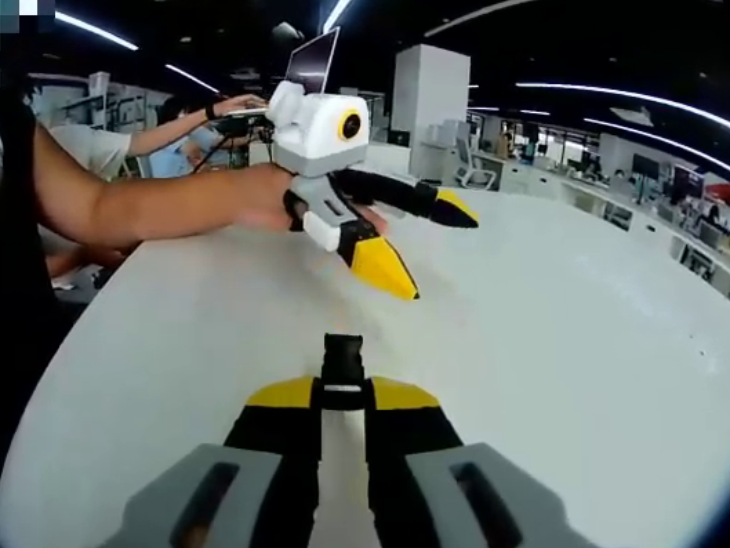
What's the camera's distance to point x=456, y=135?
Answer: 342.9 cm.
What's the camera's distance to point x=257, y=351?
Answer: 17.3 cm.
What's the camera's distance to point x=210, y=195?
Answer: 27.6 cm.
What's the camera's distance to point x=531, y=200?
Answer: 73.7 cm.
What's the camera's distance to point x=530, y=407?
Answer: 14.3 cm.
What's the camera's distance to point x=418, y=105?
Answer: 407.4 cm.
